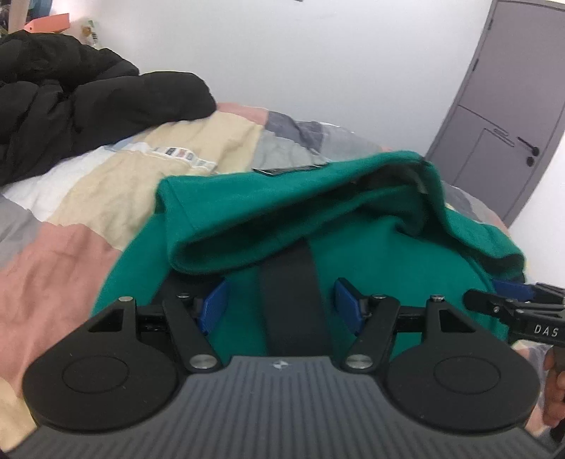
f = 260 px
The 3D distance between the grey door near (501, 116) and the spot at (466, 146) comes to 346 millimetres.
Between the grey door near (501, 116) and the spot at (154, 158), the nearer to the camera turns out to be the spot at (154, 158).
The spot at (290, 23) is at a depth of 1249 millimetres.
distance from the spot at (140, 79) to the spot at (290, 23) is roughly 1277 millimetres
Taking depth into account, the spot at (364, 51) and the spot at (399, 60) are 248 millimetres apart.
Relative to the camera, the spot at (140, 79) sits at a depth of 415 millimetres.
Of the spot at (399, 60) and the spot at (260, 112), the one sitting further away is the spot at (399, 60).
